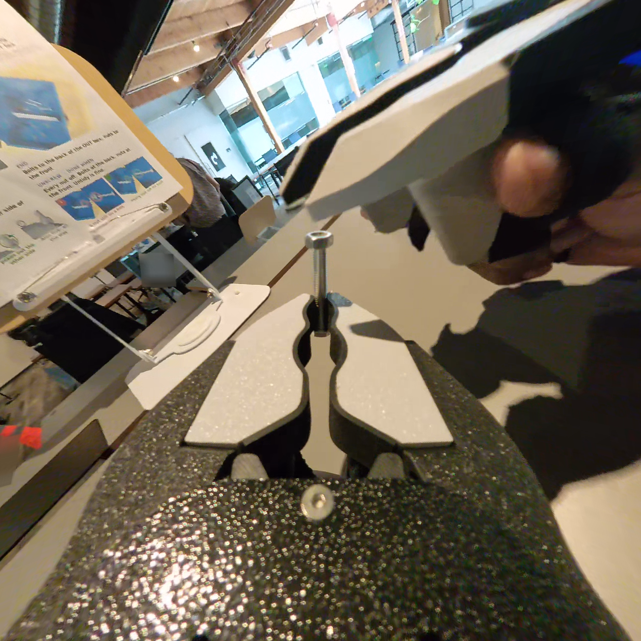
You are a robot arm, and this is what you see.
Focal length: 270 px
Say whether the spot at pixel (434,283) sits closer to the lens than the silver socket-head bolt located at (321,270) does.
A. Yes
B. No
B
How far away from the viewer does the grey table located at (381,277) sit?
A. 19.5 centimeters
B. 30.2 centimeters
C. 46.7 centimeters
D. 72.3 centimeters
B
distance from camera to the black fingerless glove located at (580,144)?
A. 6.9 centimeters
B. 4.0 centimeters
A
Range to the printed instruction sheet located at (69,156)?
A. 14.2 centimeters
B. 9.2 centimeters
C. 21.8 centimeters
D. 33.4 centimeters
D
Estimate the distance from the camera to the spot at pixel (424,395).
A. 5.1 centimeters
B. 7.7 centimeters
B
